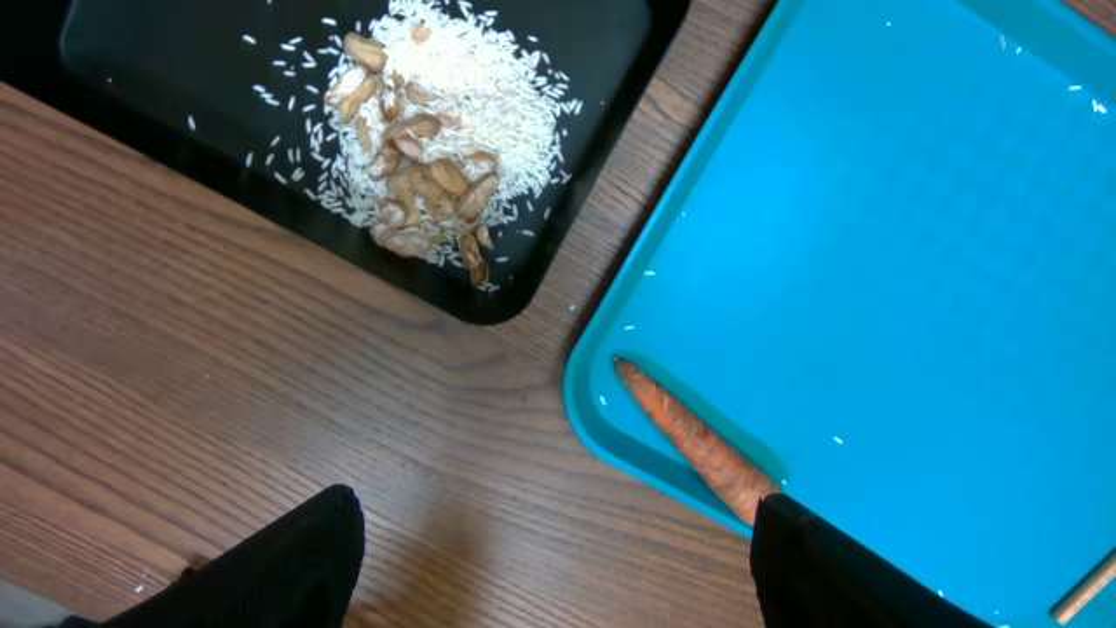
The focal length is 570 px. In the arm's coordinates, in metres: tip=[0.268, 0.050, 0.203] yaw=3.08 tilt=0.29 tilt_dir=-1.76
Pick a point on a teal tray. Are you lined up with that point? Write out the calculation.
Teal tray: at (862, 295)
Where the gripper would land: (544, 311)
Gap right in the image ≈ 0.170 m
Gap up in the image ≈ 0.009 m
Image right, in the arm's axes = (cos(yaw), sin(yaw)) = (cos(3.08), sin(3.08)) = (-0.998, 0.062)
Image up, in the arm's axes = (-sin(yaw), cos(yaw)) = (-0.062, -0.998)
Move = gap right × image right + gap up × image up = 0.170 × (-0.998, 0.062) + 0.009 × (-0.062, -0.998) = (-0.170, 0.002) m
Target = tip + move = (0.268, 0.050) + (-0.170, 0.002) = (0.098, 0.052) m
Distance to move = √((-0.170)² + 0.002²) = 0.170 m
Lined up (within 0.02 m)? 0.170 ≥ 0.02, so no
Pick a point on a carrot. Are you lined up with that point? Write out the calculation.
Carrot: at (726, 470)
Where the gripper would land: (544, 311)
Gap right in the image ≈ 0.095 m
Gap up in the image ≈ -0.079 m
Image right, in the arm's axes = (cos(yaw), sin(yaw)) = (cos(3.08), sin(3.08)) = (-0.998, 0.062)
Image up, in the arm's axes = (-sin(yaw), cos(yaw)) = (-0.062, -0.998)
Move = gap right × image right + gap up × image up = 0.095 × (-0.998, 0.062) + (-0.079) × (-0.062, -0.998) = (-0.090, 0.085) m
Target = tip + move = (0.268, 0.050) + (-0.090, 0.085) = (0.178, 0.135) m
Distance to move = √((-0.090)² + 0.085²) = 0.124 m
Lined up (within 0.02 m)? 0.124 ≥ 0.02, so no
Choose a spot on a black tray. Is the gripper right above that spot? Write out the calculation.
Black tray: at (164, 46)
Where the gripper would land: (544, 311)
Gap right in the image ≈ -0.183 m
Gap up in the image ≈ 0.129 m
Image right, in the arm's axes = (cos(yaw), sin(yaw)) = (cos(3.08), sin(3.08)) = (-0.998, 0.062)
Image up, in the arm's axes = (-sin(yaw), cos(yaw)) = (-0.062, -0.998)
Move = gap right × image right + gap up × image up = -0.183 × (-0.998, 0.062) + 0.129 × (-0.062, -0.998) = (0.175, -0.140) m
Target = tip + move = (0.268, 0.050) + (0.175, -0.140) = (0.443, -0.090) m
Distance to move = √(0.175² + (-0.140)²) = 0.224 m
Lined up (within 0.02 m)? 0.224 ≥ 0.02, so no
